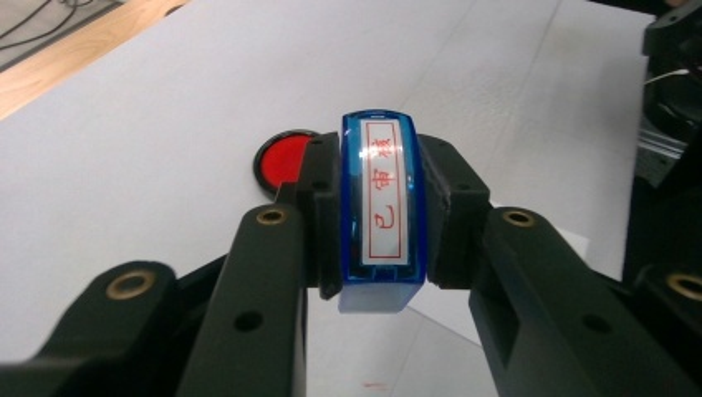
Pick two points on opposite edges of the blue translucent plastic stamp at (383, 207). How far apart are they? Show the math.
True span ≈ 6.5 cm
Endpoints: (382, 312), (385, 112)
Apparent span = √((385 - 382)² + (312 - 112)²) = 200 px
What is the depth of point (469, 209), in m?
0.09
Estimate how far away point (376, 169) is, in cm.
10.1
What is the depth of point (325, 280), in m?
0.09
